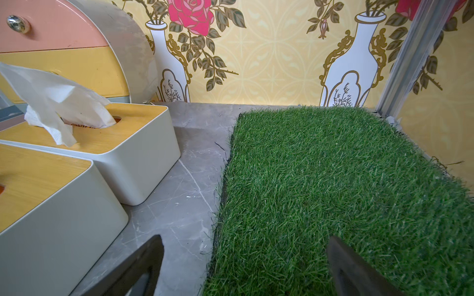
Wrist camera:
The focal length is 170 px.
my fingertips and the white tissue paper at 53,96, less than 0.2 meters apart?
(1) No (2) Yes

1

How far away from the fingertips is the wooden lid at 97,141?
(1) 0.478 meters (2) 0.107 meters (3) 0.226 meters

3

